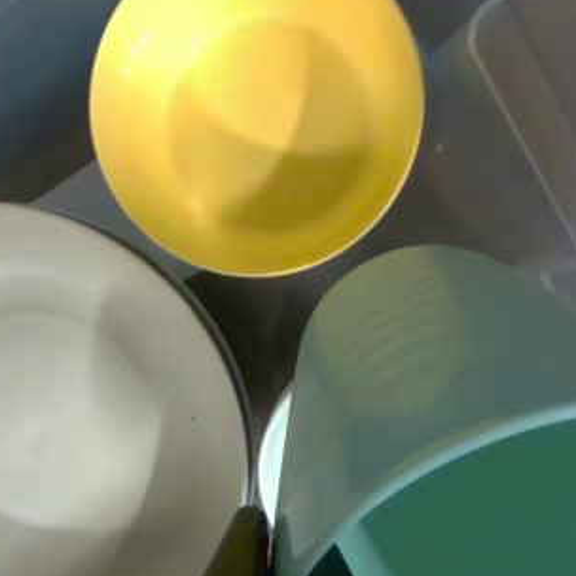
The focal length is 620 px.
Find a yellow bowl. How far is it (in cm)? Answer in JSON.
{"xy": [258, 97], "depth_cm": 25.7}
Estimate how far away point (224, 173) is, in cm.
26.1
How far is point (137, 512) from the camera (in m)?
0.286
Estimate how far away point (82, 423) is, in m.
0.285
